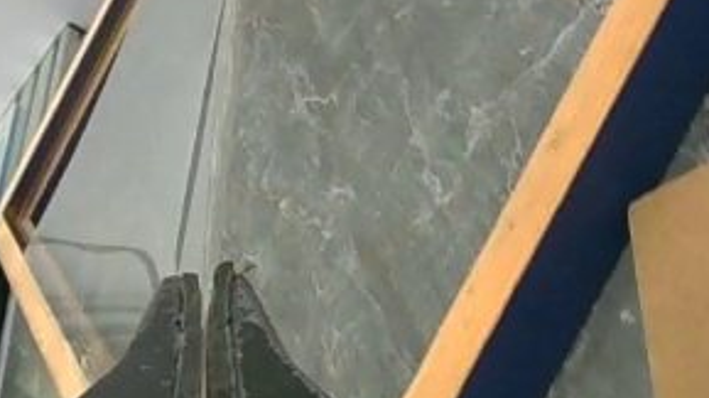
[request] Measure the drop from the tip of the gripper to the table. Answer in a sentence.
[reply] The tips are 3.5 inches up.
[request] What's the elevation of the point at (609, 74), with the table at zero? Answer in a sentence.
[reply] Its height is 0.6 inches.
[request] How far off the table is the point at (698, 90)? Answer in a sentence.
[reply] It's 0.0 inches up.
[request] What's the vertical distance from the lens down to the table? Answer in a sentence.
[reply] It's 5.8 inches up.
